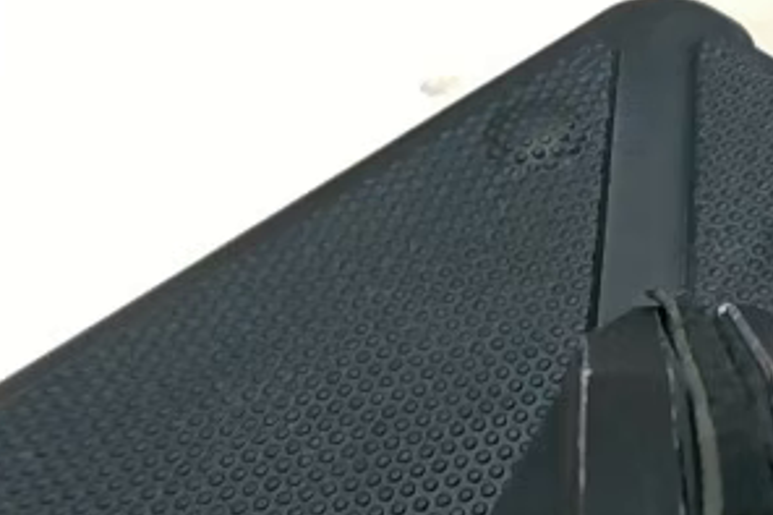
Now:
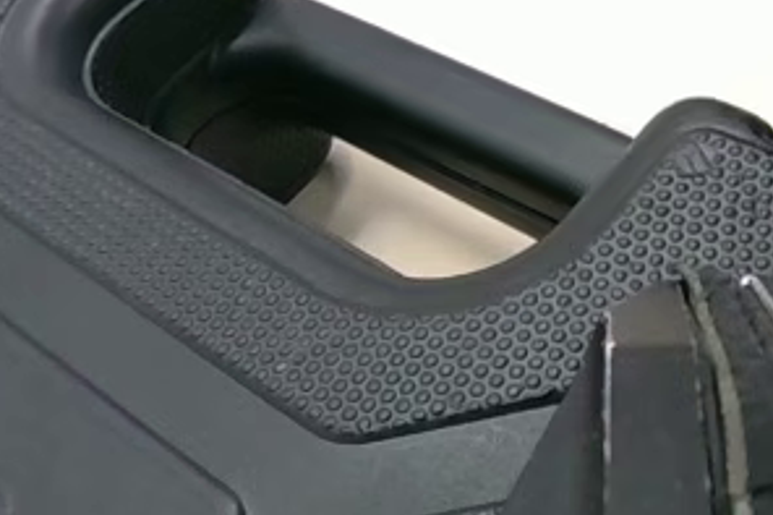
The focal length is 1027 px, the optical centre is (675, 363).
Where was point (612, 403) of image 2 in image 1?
on the gripper
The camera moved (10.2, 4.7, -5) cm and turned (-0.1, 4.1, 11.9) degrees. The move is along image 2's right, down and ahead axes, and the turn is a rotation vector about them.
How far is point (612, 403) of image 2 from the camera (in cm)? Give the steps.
Same point in image 1: it moves with the camera, so can't triangulate
Depth by eye ≈ 7.0 cm
